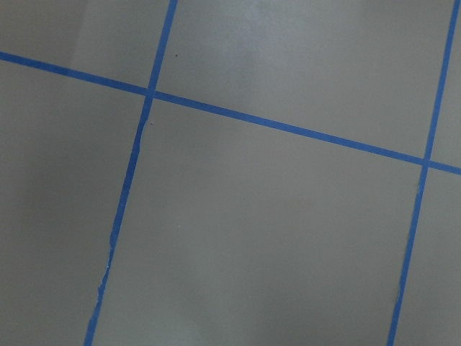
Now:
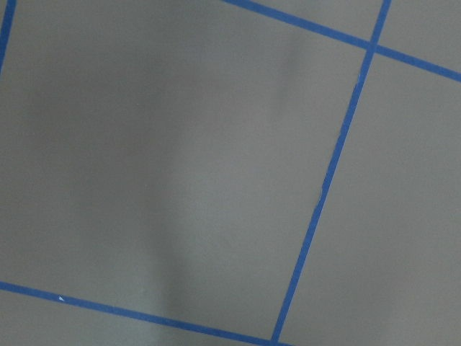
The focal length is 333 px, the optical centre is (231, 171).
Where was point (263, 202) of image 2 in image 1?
[351, 302]
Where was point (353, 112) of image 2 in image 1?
[417, 217]
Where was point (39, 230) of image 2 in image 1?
out of view
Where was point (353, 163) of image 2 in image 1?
[422, 260]
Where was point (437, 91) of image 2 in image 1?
out of view
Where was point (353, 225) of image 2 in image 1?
[428, 315]
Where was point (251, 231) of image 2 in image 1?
[342, 330]
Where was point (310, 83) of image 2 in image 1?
[380, 196]
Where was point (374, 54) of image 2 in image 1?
[429, 168]
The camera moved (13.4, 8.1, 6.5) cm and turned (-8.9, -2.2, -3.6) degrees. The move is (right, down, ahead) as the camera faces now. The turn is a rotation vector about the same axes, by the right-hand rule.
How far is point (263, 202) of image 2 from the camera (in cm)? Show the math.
In image 1: (351, 302)
Lens distortion: small
With the camera's turn undone = (351, 302) rotated by (8.9, 2.2, 3.6) degrees = (353, 254)
Disparity in x = 353 - 263 = 90 px
Pixels from centre = 353 - 231 = 122 px
Depth = (focal length × move right - pixels from centre × move ahead) / disparity = (333 × 13.4 - 122 × 6.5) / 90 = (4462.2 - 793) / 90 = 3669.2 / 90 = 40.8 cm
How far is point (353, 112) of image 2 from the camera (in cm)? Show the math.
In image 1: (417, 217)
Lens distortion: small
With the camera's turn undone = (417, 217) rotated by (8.9, 2.2, 3.6) degrees = (430, 178)
Disparity in x = 430 - 353 = 77 px
Pixels from centre = 430 - 231 = 199 px
Depth = (focal length × move right - pixels from centre × move ahead) / disparity = (333 × 13.4 - 199 × 6.5) / 77 = (4462.2 - 1293.5) / 77 = 3168.7 / 77 = 41.2 cm
